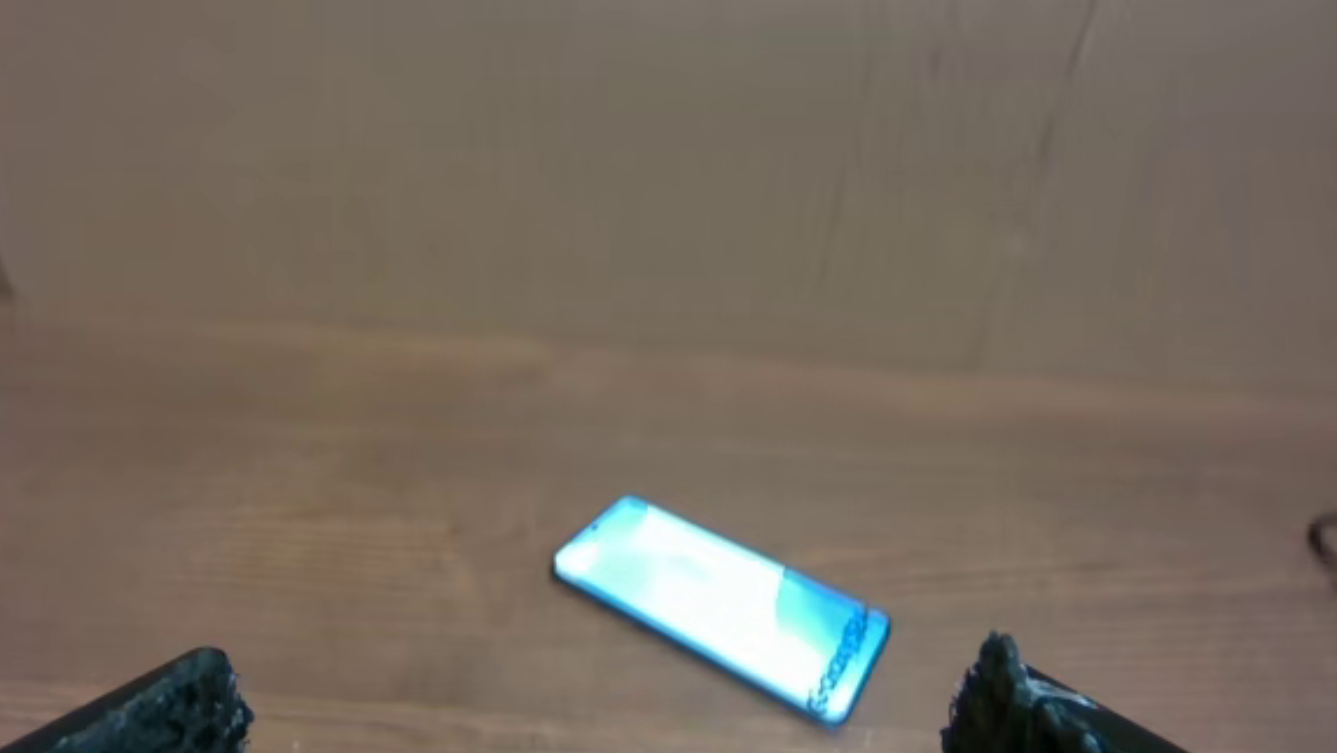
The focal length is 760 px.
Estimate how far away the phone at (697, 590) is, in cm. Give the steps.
Real size ≈ 15.6 cm
Edges: (583, 533), (867, 675)
Size in pixels = √((867 - 583)² + (675 - 533)²) = 318 px
Depth = focal length · real size / size in pixels = 760 · 15.6 / 318 = 37.3 cm
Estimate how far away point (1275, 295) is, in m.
0.621
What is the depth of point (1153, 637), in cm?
38.4
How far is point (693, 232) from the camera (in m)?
0.605
